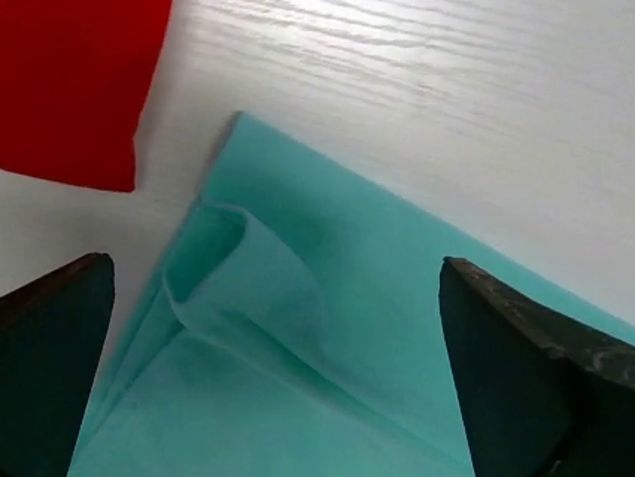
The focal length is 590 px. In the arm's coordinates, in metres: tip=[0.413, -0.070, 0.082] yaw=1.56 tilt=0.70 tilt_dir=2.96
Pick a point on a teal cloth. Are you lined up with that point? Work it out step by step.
Teal cloth: at (273, 407)
Where the gripper would land, going straight down: (253, 212)
Gap right in the image ≈ 0.008 m
Gap up in the image ≈ -0.082 m
Image right, in the arm's axes = (cos(yaw), sin(yaw)) = (cos(1.56), sin(1.56)) = (0.011, 1.000)
Image up, in the arm's axes = (-sin(yaw), cos(yaw)) = (-1.000, 0.011)
Move = gap right × image right + gap up × image up = 0.008 × (0.011, 1.000) + (-0.082) × (-1.000, 0.011) = (0.082, 0.007) m
Goal = tip + move = (0.413, -0.070) + (0.082, 0.007) = (0.495, -0.063) m
Length of the move = √(0.082² + 0.007²) = 0.082 m
Lined up (within 0.02 m)? 0.082 ≥ 0.02, so no
